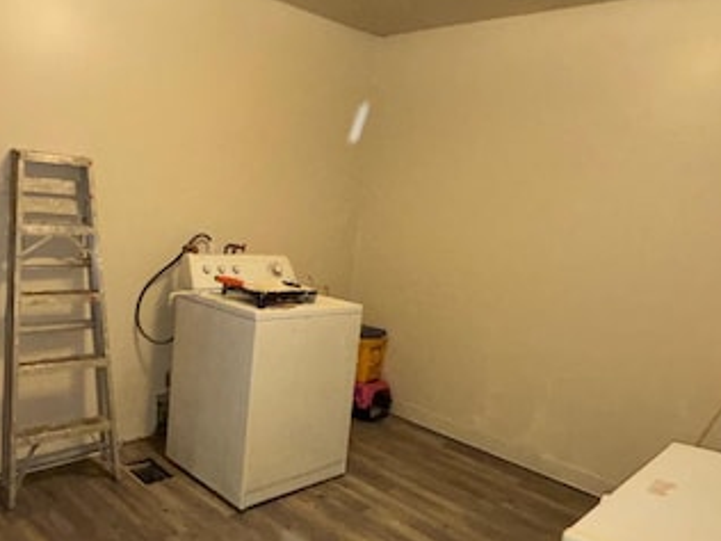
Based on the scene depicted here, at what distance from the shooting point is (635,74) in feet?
9.51

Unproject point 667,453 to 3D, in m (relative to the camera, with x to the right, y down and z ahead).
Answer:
(0.69, 0.43, 1.38)

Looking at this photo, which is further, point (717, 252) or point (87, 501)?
point (717, 252)

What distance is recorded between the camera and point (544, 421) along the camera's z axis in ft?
10.3

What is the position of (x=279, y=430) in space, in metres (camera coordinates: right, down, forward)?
(-0.38, 0.72, 2.46)

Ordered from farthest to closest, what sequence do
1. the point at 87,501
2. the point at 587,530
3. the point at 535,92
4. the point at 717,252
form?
the point at 535,92
the point at 717,252
the point at 87,501
the point at 587,530

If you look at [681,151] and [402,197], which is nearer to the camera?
[681,151]

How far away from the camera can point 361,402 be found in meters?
3.56

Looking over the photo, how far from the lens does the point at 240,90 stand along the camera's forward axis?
3.12m

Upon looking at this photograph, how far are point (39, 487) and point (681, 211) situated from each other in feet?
10.2

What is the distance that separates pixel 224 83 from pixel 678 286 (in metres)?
2.42

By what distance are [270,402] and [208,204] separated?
123 centimetres

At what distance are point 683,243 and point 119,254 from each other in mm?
2628

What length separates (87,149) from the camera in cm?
253

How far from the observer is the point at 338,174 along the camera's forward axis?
3808mm

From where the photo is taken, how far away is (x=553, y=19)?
312 centimetres

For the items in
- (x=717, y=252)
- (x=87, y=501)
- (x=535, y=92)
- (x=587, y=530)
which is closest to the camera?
(x=587, y=530)

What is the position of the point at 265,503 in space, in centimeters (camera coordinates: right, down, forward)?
(-44, 105, 246)

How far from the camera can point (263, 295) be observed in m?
2.46

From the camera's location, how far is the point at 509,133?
10.7 ft

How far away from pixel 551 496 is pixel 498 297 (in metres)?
1.07

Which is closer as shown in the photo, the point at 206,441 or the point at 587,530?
the point at 587,530

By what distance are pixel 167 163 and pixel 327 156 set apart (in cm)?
116
